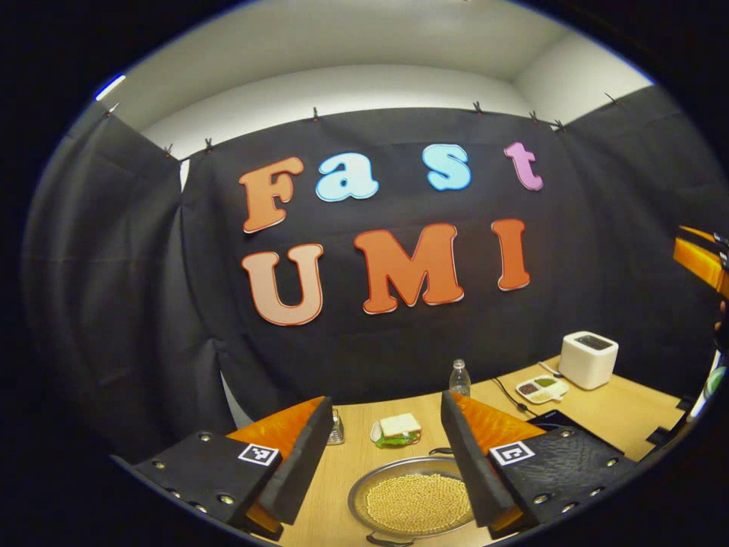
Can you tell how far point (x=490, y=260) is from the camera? Approx. 26.7 inches.
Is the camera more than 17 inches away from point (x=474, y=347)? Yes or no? Yes.
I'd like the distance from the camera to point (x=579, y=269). Approx. 23.4 inches.
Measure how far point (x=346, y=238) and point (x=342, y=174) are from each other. Approx. 8.9 inches.
